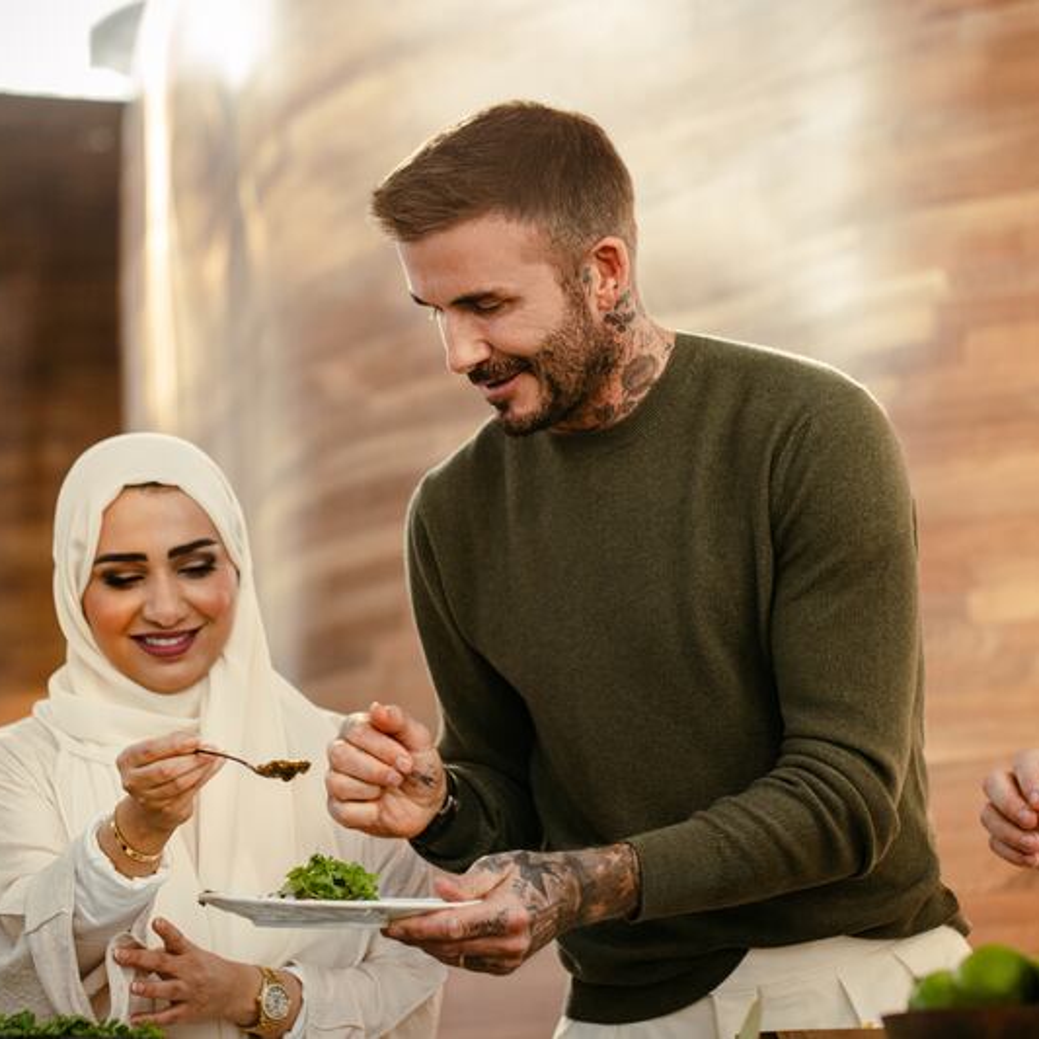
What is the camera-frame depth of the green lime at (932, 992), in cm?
165.9
